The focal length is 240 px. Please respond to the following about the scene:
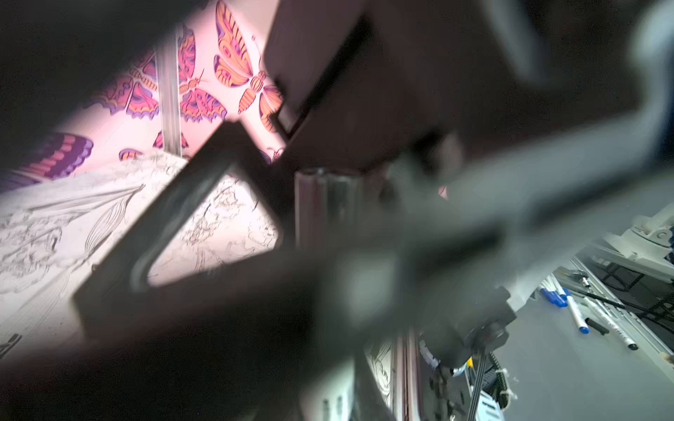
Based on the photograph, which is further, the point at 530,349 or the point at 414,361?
the point at 530,349

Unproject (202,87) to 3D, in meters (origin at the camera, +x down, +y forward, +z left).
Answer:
(-0.295, 0.637, 0.324)

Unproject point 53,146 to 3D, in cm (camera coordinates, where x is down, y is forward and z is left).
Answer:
(-11.1, 47.1, 53.7)

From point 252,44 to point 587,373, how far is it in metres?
0.896

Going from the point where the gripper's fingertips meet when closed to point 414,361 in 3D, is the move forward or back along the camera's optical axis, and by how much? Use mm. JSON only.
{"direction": "forward", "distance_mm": 257}

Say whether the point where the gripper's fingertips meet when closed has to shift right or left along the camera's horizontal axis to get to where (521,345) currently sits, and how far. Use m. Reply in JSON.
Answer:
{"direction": "right", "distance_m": 0.357}

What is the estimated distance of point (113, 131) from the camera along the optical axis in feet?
1.856

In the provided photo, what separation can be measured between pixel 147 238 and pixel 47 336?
0.342 meters

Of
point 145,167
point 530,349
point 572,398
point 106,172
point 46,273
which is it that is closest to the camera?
point 46,273

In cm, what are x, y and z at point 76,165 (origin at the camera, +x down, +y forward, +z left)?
(-8.2, 51.5, 53.6)

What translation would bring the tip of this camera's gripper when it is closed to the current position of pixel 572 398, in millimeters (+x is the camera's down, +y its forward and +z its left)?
(228, 273, -386)

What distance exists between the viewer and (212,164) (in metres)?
0.097

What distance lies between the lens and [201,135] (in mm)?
699

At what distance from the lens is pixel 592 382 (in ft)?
1.311

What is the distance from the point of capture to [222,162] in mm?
98

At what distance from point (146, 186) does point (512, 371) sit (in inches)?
30.50

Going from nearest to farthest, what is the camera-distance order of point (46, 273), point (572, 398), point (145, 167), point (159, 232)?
point (159, 232) < point (46, 273) < point (572, 398) < point (145, 167)

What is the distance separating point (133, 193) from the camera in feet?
1.662

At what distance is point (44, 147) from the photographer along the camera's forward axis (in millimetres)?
461

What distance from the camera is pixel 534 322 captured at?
48.0cm

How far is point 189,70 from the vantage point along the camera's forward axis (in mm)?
627

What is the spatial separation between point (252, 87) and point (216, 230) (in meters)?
0.347

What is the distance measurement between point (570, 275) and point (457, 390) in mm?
621

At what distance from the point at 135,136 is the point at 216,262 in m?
0.458

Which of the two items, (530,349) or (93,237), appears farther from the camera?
(530,349)

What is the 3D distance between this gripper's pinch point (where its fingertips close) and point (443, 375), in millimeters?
349
